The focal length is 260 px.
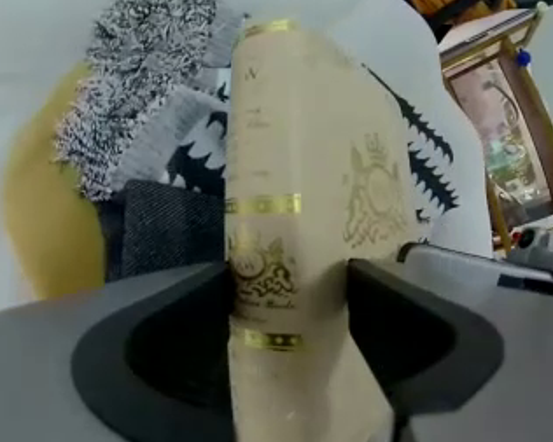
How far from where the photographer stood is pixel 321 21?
27.7 cm

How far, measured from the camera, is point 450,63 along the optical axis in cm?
58.9

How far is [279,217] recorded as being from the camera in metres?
0.092

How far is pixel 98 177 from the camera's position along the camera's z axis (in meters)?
0.159

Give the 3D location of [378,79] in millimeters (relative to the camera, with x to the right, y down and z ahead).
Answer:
(157, -207, 337)

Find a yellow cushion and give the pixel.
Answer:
(42, 201)

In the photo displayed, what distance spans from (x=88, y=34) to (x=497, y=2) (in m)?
0.854

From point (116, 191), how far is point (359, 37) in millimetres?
372

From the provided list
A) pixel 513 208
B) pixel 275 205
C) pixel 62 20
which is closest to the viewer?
pixel 275 205

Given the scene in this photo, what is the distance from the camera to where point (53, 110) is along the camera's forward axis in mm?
141

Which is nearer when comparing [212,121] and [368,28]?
[212,121]

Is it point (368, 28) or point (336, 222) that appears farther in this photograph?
point (368, 28)

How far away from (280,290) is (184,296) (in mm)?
33

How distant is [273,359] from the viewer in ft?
0.332

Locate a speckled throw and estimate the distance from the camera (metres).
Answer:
(140, 49), 0.169 metres

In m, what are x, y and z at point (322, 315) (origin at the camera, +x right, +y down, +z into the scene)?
(0.017, 0.036, 0.102)

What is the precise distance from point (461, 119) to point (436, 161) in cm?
21.2

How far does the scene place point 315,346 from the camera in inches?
4.05

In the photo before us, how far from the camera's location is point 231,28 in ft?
0.699
